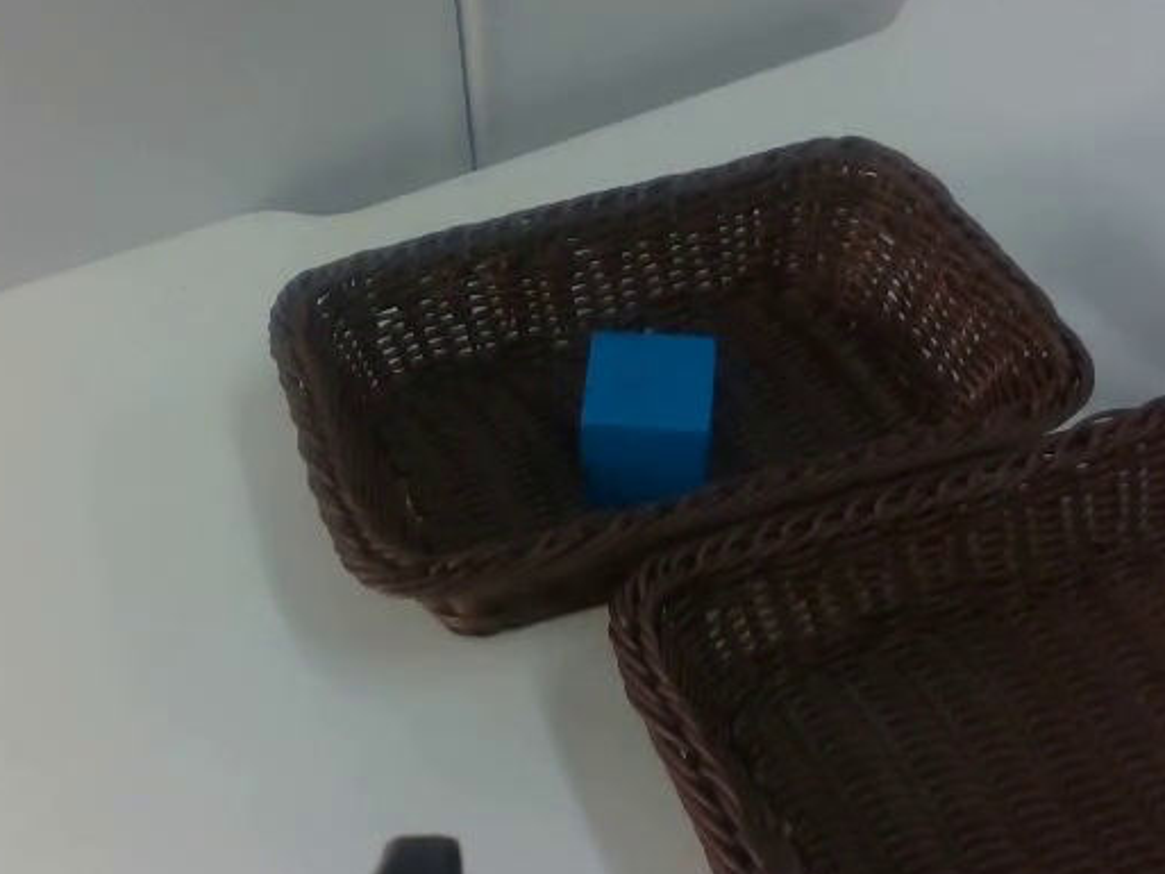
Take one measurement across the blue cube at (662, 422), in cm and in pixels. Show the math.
Actual span: about 4.9 cm
Edge pixels: (581, 416), (713, 426)
Span in pixels = sqrt((713 - 581)^2 + (426 - 416)^2) = 132 px
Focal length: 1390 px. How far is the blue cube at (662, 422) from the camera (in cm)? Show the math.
Distance = focal length * actual span / span in pixels = 1390 * 4.9 / 132 = 51.6 cm
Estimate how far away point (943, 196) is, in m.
0.600
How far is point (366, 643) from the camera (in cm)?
55.0
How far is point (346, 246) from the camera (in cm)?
72.1
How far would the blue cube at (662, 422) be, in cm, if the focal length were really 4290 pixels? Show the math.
Distance = focal length * actual span / span in pixels = 4290 * 4.9 / 132 = 159.2 cm
